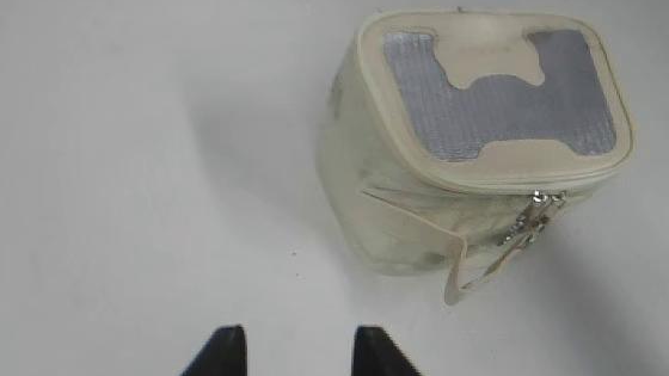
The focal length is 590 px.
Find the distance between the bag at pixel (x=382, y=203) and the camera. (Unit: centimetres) Approximately 40.5 cm
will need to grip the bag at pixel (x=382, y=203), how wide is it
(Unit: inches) Approximately 9.2 in
